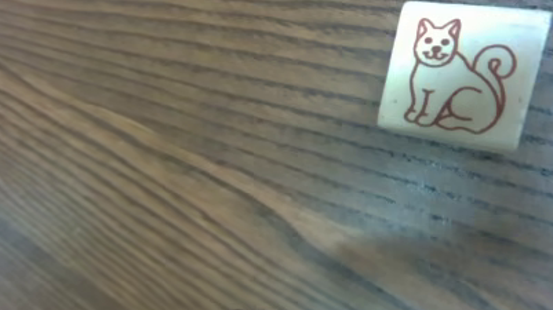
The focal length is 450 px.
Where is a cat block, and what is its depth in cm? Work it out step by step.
Location: (465, 73)
Endpoints: (390, 54), (534, 85)
Size in pixels = √((534 − 390)² + (85 − 54)²) = 147 px
Physical size ≈ 3.0 cm
Distance = focal length × physical size / size in pixels = 450 × 3.0 / 147 = 9.2 cm
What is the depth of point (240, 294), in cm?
15.9
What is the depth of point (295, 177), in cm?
14.8
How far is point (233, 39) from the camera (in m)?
0.157
